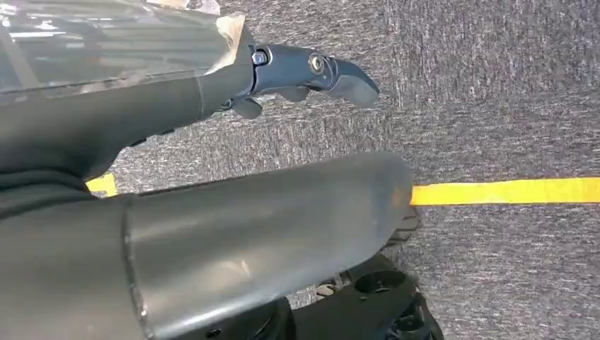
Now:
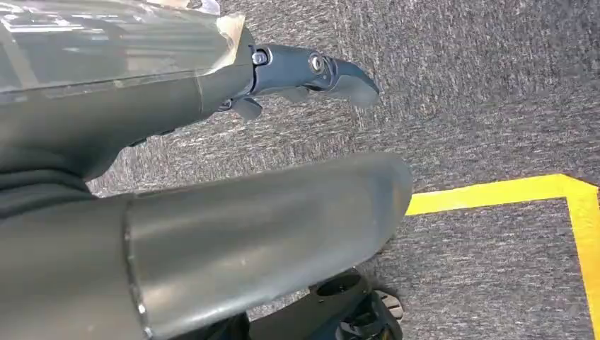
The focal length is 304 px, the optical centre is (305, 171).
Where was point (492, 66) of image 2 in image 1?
[561, 49]
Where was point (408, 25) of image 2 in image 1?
out of view
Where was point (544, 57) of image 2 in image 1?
out of view
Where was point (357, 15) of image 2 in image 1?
out of view
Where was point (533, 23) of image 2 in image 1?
out of view
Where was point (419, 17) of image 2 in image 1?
out of view
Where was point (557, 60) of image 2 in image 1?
out of view
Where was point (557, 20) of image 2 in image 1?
out of view
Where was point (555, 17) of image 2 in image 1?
out of view
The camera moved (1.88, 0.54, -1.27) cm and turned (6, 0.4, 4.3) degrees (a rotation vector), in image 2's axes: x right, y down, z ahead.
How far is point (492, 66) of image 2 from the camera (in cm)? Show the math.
Same point in image 1: (561, 49)
Lens distortion: small
With the camera's turn undone = (561, 49) rotated by (-6, -0.4, -4.3) degrees = (540, 67)
Parallax in x = 540 - 492 = 48 px
Pixels from centre = 540 - 305 = 235 px
Depth = (focal length × move right - pixels from centre × move ahead) / parallax = (304 × 1.88 - 235 × (-1.27)) / 48 = (571.52 - (-298.45)) / 48 = 869.97 / 48 = 18.1 cm
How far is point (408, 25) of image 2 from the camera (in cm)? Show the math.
Same point in image 1: out of view, so can't triangulate
Depth ≈ 19.9 cm
